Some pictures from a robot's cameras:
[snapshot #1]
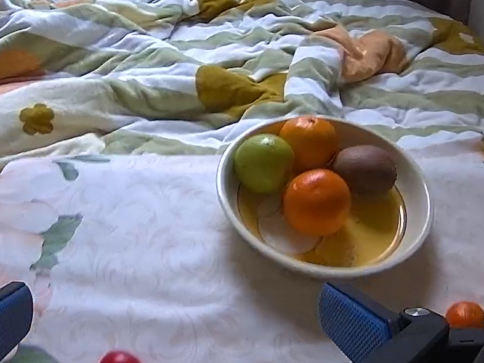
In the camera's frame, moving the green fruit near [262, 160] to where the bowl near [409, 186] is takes 14.3 cm to the right, 2.2 cm down and 0.0 cm forward.
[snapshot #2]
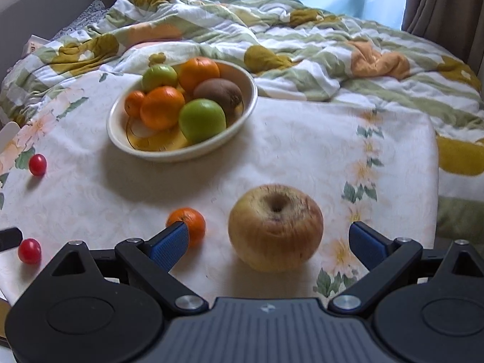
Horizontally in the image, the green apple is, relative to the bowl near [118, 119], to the right.
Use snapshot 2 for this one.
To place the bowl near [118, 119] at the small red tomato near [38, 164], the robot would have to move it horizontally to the left in the image.
